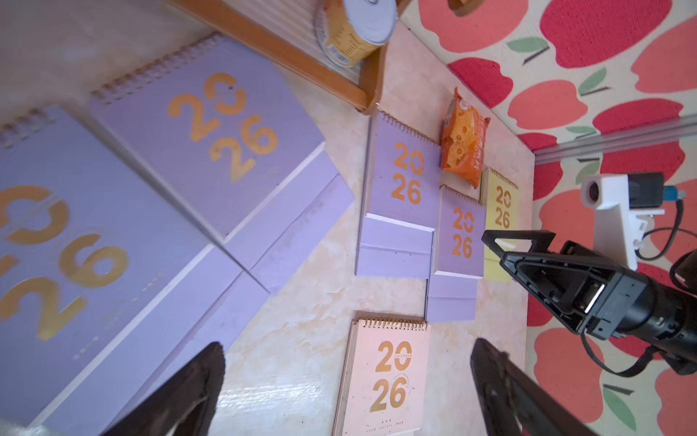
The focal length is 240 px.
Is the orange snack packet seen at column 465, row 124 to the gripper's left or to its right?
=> Right
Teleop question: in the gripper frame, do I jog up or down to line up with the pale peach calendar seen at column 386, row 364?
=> Down
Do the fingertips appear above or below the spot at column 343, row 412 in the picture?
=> Above
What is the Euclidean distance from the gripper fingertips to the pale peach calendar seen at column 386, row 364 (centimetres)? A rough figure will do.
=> Around 29 cm
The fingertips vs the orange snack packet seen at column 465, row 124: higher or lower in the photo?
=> Lower
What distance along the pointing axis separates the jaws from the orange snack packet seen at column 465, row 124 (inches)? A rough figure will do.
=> Around 14 in
